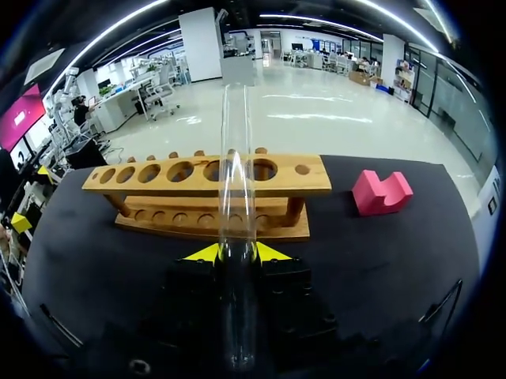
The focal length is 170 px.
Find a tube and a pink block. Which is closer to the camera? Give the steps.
Tube: at (238, 232), depth ≈ 8.9 cm
Pink block: at (376, 197), depth ≈ 13.8 cm
Comparison: 8.9 < 13.8
Answer: tube
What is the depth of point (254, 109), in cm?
229.4
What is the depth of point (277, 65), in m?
4.477
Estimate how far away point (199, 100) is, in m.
2.802
